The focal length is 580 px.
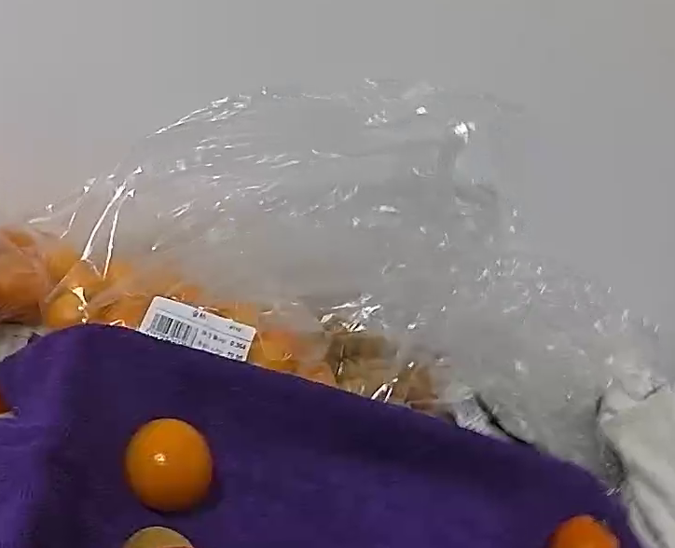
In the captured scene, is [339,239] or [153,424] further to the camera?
[339,239]

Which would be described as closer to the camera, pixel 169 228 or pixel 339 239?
pixel 169 228

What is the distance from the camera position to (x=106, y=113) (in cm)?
33.8

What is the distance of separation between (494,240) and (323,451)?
9.23 inches

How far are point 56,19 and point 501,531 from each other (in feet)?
1.312

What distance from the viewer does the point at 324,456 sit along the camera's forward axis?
0.266m

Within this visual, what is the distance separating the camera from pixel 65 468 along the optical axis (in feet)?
0.511

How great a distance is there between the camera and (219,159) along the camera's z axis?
326 mm

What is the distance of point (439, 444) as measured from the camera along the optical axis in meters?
0.295

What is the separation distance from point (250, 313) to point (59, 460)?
6.99 inches

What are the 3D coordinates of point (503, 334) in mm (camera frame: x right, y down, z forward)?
(123, 37, 410)

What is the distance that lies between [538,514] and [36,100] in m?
0.398

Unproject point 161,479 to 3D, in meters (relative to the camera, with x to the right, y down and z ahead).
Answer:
(-0.060, 0.070, 0.181)

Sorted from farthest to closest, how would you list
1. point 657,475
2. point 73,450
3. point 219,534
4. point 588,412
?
point 588,412, point 657,475, point 219,534, point 73,450

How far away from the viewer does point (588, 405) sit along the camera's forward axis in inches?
17.94

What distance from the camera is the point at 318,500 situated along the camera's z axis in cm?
24.2

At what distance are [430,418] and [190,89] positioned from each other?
0.246 m

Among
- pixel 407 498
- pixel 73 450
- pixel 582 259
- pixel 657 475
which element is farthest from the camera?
pixel 582 259

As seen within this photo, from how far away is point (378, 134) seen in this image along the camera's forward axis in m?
0.329

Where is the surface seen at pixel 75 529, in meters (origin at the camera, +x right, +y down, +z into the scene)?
(-0.079, 0.077, 0.149)

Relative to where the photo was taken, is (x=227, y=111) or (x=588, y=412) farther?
(x=588, y=412)

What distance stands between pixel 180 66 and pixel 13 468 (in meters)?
0.281

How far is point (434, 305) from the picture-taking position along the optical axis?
0.387 metres
